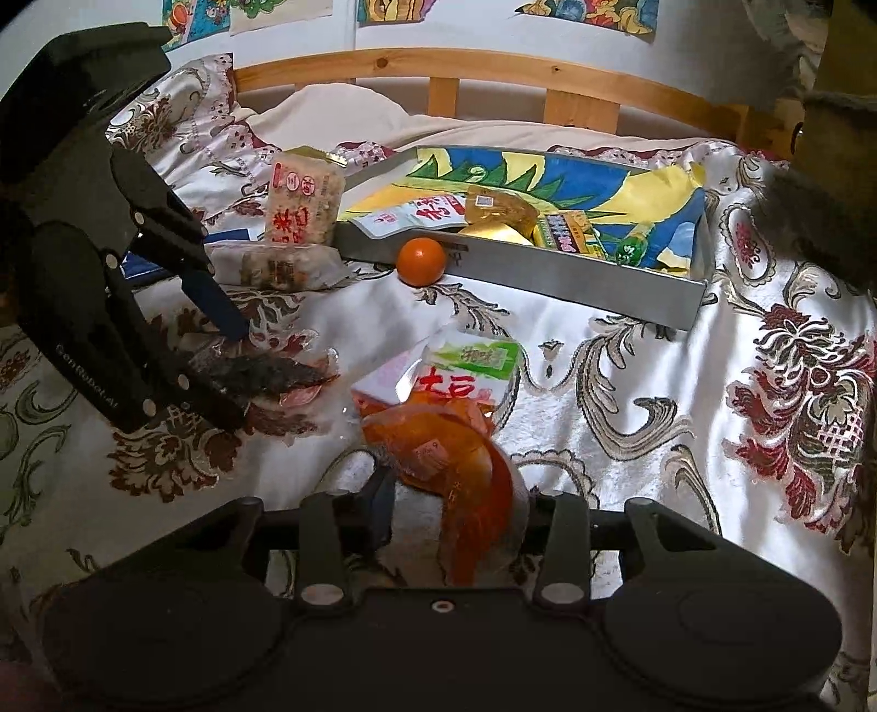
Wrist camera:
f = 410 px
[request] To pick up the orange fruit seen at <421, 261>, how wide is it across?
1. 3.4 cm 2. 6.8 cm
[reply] 1.
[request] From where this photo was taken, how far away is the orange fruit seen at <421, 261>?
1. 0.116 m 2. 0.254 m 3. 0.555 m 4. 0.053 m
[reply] 2.
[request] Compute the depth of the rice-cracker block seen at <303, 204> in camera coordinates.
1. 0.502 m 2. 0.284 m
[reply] 2.
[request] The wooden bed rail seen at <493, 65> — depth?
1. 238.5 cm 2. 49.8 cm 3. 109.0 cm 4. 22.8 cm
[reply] 2.
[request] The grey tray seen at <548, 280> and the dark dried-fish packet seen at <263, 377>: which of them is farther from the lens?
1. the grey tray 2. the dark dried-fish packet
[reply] 1.
